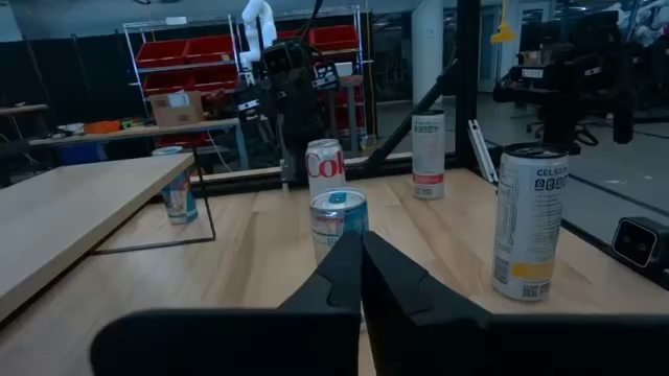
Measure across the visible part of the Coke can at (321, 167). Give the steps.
Real span ≈ 6.3 cm
Edges: (307, 169), (343, 164)
Span in the image = sqrt((343 - 307)^2 + (169 - 164)^2) = 36 px
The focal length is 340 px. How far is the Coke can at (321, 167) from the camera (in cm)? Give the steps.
Depth = focal length * real span / span in the image = 340 * 6.3 / 36 = 59.5 cm
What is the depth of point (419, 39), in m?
4.443
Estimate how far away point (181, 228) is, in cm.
60.6
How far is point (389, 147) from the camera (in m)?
0.754
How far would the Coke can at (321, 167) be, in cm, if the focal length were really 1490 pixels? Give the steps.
Depth = focal length * real span / span in the image = 1490 * 6.3 / 36 = 260.8 cm
